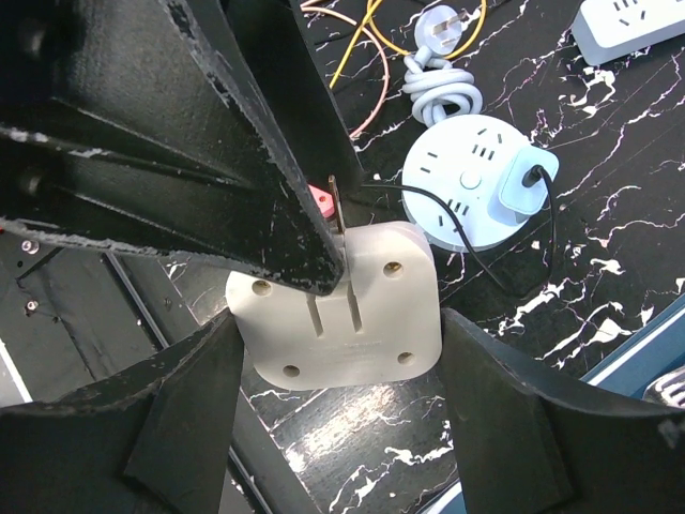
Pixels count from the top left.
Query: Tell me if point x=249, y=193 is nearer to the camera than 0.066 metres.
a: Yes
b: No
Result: b: No
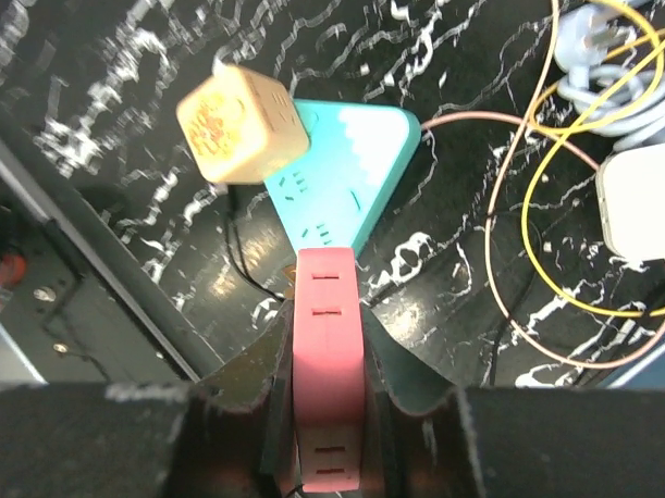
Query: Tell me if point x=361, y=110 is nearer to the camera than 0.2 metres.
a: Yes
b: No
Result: b: No
